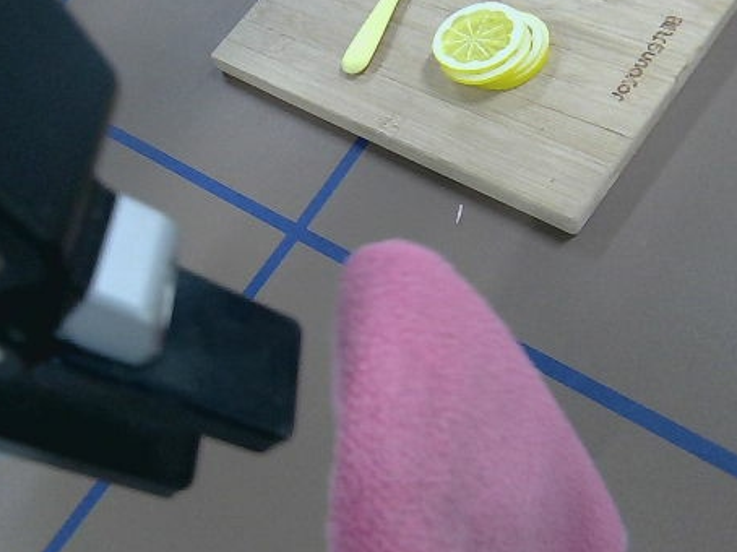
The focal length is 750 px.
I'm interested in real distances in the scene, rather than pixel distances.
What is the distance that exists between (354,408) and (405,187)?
36.3 cm

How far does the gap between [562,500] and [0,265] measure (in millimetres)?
134

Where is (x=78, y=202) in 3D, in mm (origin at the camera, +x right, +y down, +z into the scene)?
(-33, -8, 85)

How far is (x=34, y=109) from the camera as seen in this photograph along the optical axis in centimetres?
7.9

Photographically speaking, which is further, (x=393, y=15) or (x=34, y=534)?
(x=393, y=15)

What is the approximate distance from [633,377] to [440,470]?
10.99 inches

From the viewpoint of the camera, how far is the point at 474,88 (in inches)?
19.47

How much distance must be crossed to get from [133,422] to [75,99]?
0.185 feet

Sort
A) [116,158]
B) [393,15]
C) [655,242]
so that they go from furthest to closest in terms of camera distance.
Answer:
[116,158] → [393,15] → [655,242]

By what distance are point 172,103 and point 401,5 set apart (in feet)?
0.65

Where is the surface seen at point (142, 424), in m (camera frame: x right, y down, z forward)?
(-0.037, 0.024, 0.120)

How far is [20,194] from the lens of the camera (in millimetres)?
76

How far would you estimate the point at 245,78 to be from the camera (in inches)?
22.78

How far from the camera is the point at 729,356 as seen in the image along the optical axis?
385 millimetres

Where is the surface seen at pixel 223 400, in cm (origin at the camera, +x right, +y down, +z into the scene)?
(-2.1, 1.8, 11.0)

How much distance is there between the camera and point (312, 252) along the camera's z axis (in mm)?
493

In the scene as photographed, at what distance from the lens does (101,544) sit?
1.460ft

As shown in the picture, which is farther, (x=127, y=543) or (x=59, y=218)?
(x=127, y=543)

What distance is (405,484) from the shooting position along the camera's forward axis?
138mm

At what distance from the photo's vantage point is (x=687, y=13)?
0.47 meters

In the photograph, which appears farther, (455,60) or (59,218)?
(455,60)

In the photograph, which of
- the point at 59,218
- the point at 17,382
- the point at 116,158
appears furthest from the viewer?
the point at 116,158

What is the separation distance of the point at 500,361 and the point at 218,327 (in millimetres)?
72
